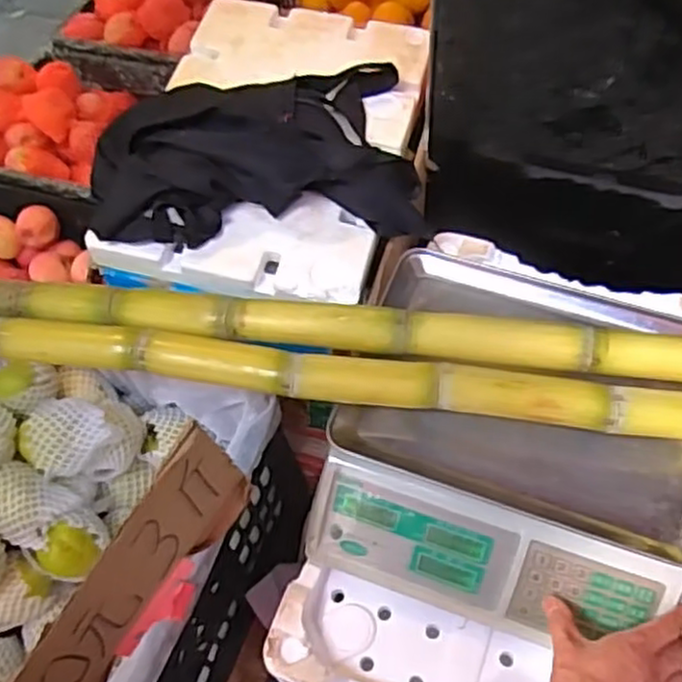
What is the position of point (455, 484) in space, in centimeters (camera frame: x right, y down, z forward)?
(10.3, 13.0, 65.1)

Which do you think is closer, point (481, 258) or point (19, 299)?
point (19, 299)

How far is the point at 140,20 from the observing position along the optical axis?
142.8cm

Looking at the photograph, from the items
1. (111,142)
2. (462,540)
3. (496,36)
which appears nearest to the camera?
(462,540)

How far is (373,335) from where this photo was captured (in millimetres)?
654

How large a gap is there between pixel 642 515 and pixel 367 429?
245 millimetres

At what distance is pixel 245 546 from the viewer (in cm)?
87.4

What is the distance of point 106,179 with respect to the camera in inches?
31.01

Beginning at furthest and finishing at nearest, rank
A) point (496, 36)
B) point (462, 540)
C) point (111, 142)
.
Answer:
point (111, 142), point (496, 36), point (462, 540)

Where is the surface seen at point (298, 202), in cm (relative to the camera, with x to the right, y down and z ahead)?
(-4.6, -15.0, 80.2)

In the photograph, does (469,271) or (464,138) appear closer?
(469,271)

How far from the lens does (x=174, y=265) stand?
78.5 centimetres

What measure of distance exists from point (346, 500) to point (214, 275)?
0.274 meters

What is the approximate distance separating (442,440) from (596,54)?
0.389 meters

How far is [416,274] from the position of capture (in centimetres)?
74.4

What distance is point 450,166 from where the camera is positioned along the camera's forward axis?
0.930 m

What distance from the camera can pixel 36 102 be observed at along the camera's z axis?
135.9 centimetres

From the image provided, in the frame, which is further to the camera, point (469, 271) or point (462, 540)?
point (469, 271)

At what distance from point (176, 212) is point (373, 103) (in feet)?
0.907

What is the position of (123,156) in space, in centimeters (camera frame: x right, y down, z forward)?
(-23.1, -19.6, 78.9)

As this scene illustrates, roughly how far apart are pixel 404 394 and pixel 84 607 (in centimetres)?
31.0

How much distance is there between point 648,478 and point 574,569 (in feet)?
0.332

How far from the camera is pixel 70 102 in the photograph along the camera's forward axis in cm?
138.6
